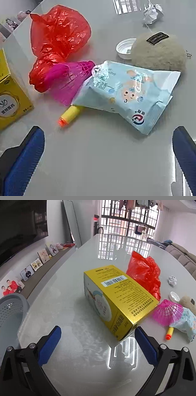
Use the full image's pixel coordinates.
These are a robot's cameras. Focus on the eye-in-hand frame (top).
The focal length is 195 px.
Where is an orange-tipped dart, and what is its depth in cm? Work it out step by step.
Location: (70, 115)
Endpoints: (59, 126), (79, 106)
Apparent span = sqrt((79 - 59)**2 + (126 - 106)**2) = 28 px
Physical span ~ 3.2 cm
Distance = focal length * physical span / apparent span = 195 * 3.2 / 28 = 22.3 cm
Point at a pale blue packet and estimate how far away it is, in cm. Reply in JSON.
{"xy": [129, 95], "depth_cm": 18.5}
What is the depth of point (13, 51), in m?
0.430
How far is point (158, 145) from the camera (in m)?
0.174
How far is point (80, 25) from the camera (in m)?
0.298
